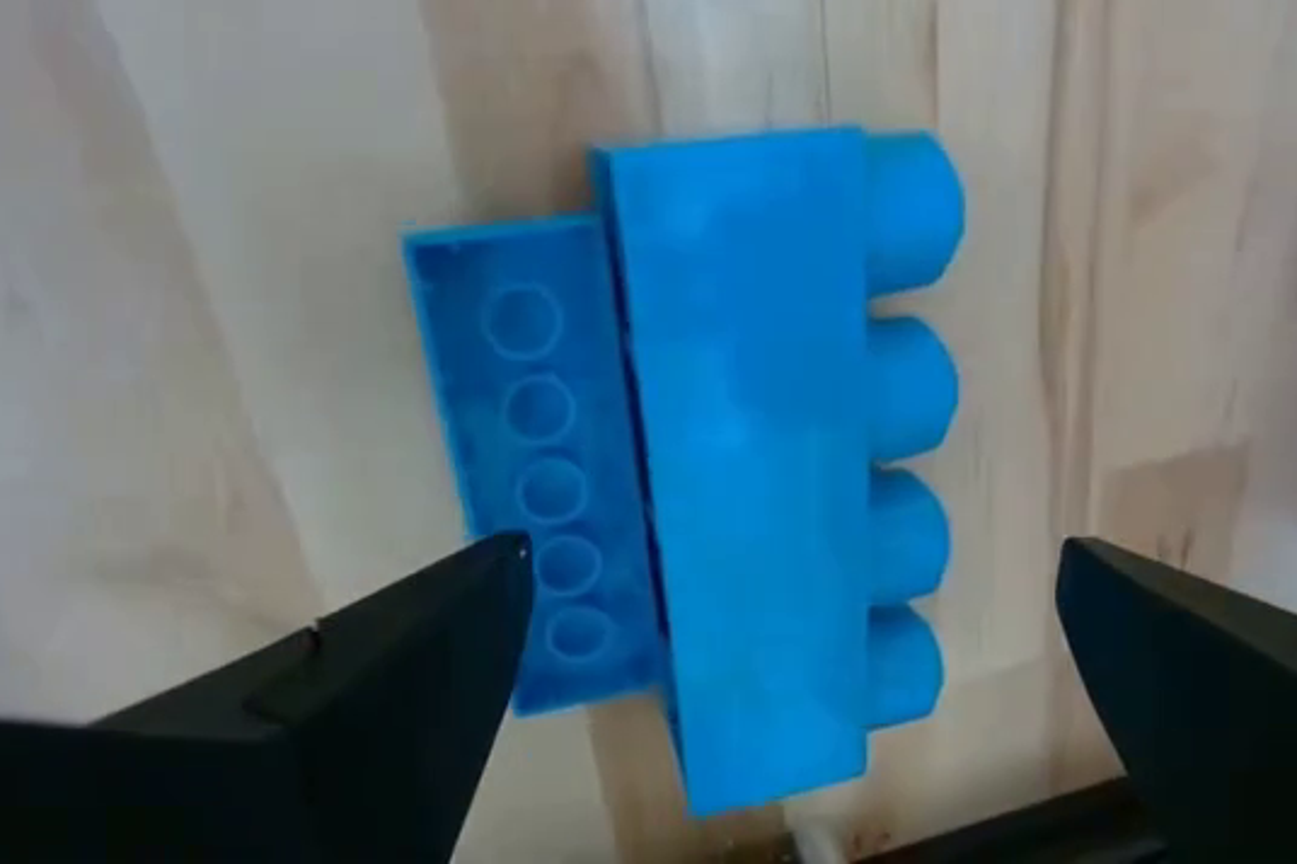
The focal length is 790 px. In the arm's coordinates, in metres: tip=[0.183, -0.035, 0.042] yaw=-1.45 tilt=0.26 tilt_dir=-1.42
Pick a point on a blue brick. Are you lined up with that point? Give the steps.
Blue brick: at (763, 453)
Where the gripper would land: (754, 494)
Error right in the image ~ 0.001 m
Error up in the image ~ 0.008 m
Image right, in the arm's axes = (cos(yaw), sin(yaw)) = (cos(-1.45), sin(-1.45)) = (0.121, -0.993)
Image up, in the arm's axes = (-sin(yaw), cos(yaw)) = (0.993, 0.121)
Move = error right * image right + error up * image up = 0.001 * (0.121, -0.993) + 0.008 * (0.993, 0.121) = (0.008, 0.000) m
New position = tip + move = (0.183, -0.035) + (0.008, 0.000) = (0.191, -0.035) m
Distance to move = sqrt(0.008**2 + 0.000**2) = 0.008 m
Lined up (within 0.02 m)? 0.008 < 0.02, so yes
